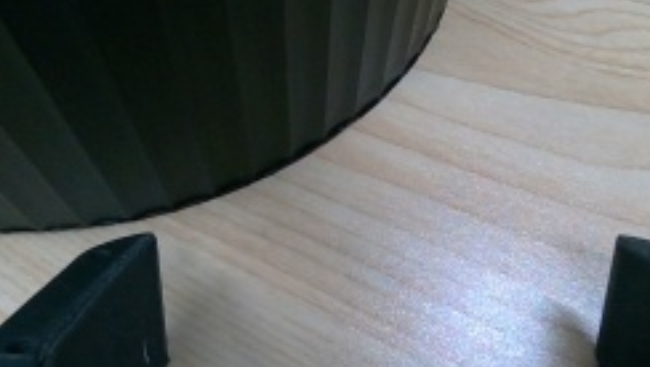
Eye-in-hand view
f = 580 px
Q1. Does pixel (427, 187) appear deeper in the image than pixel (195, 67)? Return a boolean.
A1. True

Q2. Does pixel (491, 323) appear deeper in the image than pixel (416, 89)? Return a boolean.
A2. False

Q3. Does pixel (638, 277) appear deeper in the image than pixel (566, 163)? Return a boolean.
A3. False

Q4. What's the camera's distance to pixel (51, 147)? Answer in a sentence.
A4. The range from the camera to pixel (51, 147) is 8.9 centimetres.

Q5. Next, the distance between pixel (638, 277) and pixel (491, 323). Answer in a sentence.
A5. The distance separating pixel (638, 277) and pixel (491, 323) is roughly 2.9 centimetres.

